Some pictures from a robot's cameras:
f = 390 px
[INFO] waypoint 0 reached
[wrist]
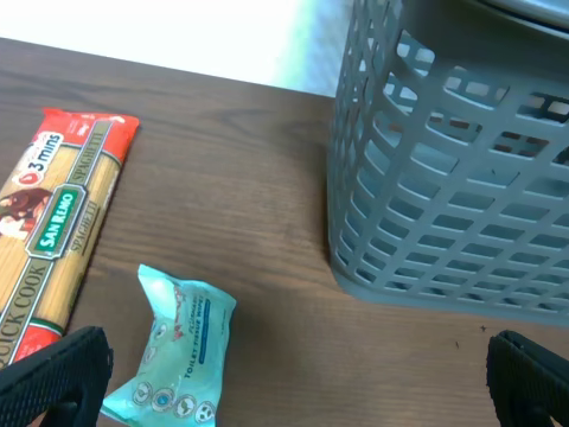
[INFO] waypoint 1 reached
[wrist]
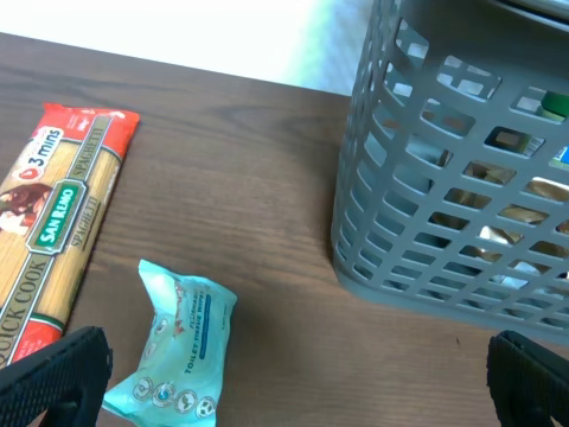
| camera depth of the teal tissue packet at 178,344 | 253 millimeters. |
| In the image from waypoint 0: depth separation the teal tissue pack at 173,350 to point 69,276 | 52 millimeters. |
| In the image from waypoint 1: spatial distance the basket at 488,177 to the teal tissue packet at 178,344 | 216 millimeters. |
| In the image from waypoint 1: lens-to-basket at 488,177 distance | 213 millimeters. |
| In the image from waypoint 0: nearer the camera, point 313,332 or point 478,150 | Point 478,150. |
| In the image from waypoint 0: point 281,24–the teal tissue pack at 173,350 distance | 430 millimeters. |
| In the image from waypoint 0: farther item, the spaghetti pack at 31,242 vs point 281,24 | Point 281,24. |
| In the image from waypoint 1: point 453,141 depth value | 192 millimeters. |
